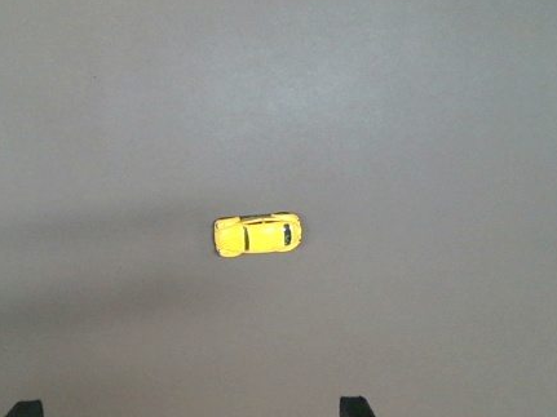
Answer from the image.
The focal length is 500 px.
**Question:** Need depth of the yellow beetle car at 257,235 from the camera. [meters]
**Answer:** 0.605 metres.

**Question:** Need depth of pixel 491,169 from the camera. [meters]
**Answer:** 0.661 metres.

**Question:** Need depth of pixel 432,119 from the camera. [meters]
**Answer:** 0.644 metres.

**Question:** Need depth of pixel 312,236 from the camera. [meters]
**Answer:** 0.645 metres.

